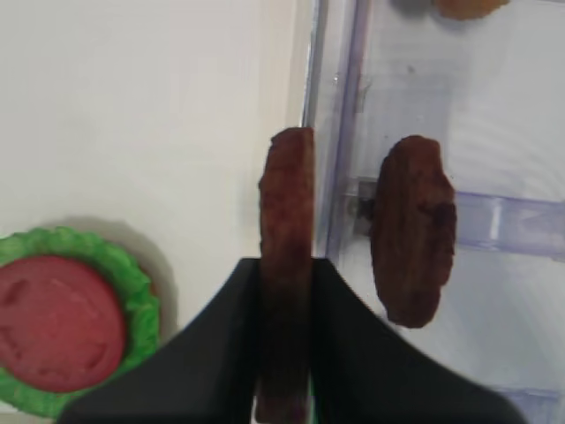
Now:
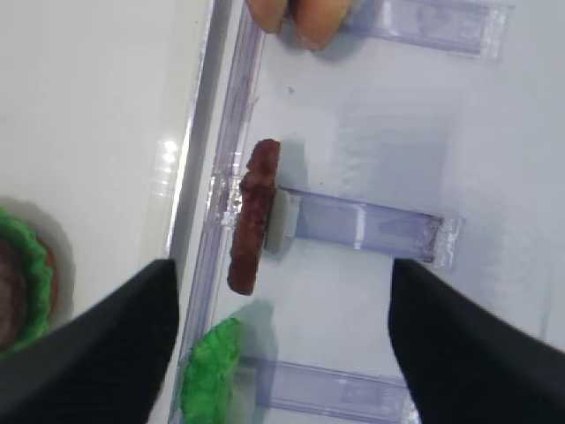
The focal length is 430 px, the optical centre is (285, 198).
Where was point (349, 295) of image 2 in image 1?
[484, 300]
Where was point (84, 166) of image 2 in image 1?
[178, 178]
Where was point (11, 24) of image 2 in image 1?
[76, 15]
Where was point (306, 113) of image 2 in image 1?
[433, 95]
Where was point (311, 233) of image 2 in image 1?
hidden
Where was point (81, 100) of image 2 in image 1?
[169, 101]
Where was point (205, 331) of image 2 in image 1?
hidden
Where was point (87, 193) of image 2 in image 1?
[184, 208]
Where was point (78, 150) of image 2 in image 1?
[169, 160]
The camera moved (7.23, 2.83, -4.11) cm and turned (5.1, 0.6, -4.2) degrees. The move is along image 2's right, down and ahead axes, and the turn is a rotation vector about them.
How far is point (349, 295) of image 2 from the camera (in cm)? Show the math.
Same point in image 1: (484, 300)
Lens distortion: small
Corrected for the turn = (484, 300) rotated by (-5.1, -0.6, 4.2) degrees = (474, 355)
Disparity in x = 474 - 349 = 125 px
Pixels from centre = 474 - 285 = 189 px
Depth = (focal length · move right - pixels from centre · move ahead) / disparity = (430 · 7.23 - 189 · (-4.11)) / 125 = (3108.9 - (-776.79)) / 125 = 3885.69 / 125 = 31.1 cm
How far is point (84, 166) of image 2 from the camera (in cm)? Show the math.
Same point in image 1: (178, 178)
Lens distortion: small
Corrected for the turn = (178, 178) rotated by (-5.1, -0.6, 4.2) degrees = (174, 208)
Disparity in x = 174 - 84 = 90 px
Pixels from centre = 174 - 285 = -111 px
Depth = (focal length · move right - pixels from centre · move ahead) / disparity = (430 · 7.23 - (-111) · (-4.11)) / 90 = (3108.9 - 456.21) / 90 = 2652.69 / 90 = 29.5 cm
